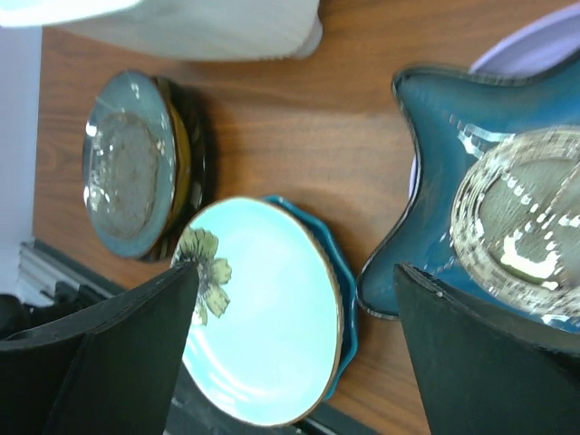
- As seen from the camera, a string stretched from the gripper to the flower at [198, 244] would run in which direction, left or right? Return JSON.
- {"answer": "left"}
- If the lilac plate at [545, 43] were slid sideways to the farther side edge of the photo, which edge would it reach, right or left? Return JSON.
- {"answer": "left"}
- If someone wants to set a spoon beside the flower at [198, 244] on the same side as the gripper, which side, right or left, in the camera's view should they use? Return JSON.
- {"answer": "right"}
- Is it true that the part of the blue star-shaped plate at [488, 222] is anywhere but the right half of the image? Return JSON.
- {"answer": "no"}
